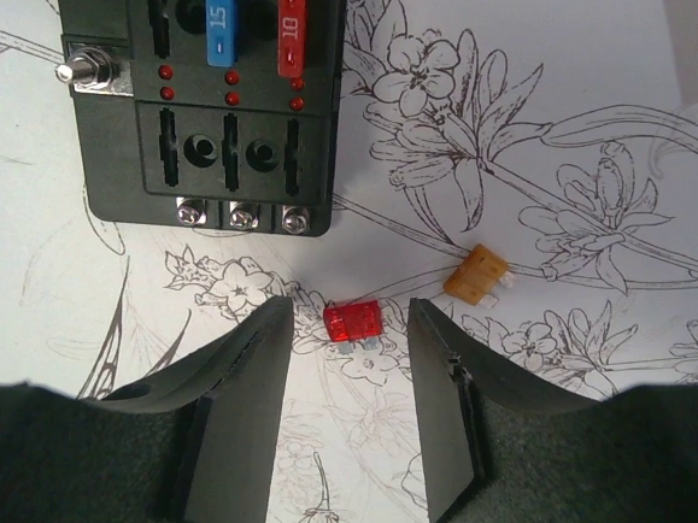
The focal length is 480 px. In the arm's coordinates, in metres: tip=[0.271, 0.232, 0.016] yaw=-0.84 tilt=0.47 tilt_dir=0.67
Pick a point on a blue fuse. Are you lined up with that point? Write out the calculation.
Blue fuse: pixel (223, 4)
Going straight down, the gripper lands at: (339, 295)
Error right in the picture ≈ -0.022 m
Error up in the picture ≈ 0.084 m
Picture right, in the arm's axes = (cos(yaw), sin(yaw)) = (cos(-0.84), sin(-0.84)) = (0.667, -0.745)
Picture up, in the arm's axes = (-sin(yaw), cos(yaw)) = (0.745, 0.667)
Move = error right × picture right + error up × picture up = -0.022 × (0.667, -0.745) + 0.084 × (0.745, 0.667) = (0.048, 0.072) m
New position = tip + move = (0.271, 0.232) + (0.048, 0.072) = (0.319, 0.304) m
Length of the move = √(0.048² + 0.072²) = 0.087 m
Lined up (within 0.02 m)? 0.087 ≥ 0.02, so no
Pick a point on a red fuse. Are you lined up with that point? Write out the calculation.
Red fuse: pixel (351, 321)
Going straight down, the gripper lands at: (339, 295)
Error right in the picture ≈ 0.003 m
Error up in the picture ≈ -0.008 m
Picture right, in the arm's axes = (cos(yaw), sin(yaw)) = (cos(-0.84), sin(-0.84)) = (0.667, -0.745)
Picture up, in the arm's axes = (-sin(yaw), cos(yaw)) = (0.745, 0.667)
Move = error right × picture right + error up × picture up = 0.003 × (0.667, -0.745) + (-0.008) × (0.745, 0.667) = (-0.004, -0.008) m
New position = tip + move = (0.271, 0.232) + (-0.004, -0.008) = (0.267, 0.224) m
Length of the move = √((-0.004)² + (-0.008)²) = 0.009 m
Lined up (within 0.02 m)? 0.009 < 0.02, so yes
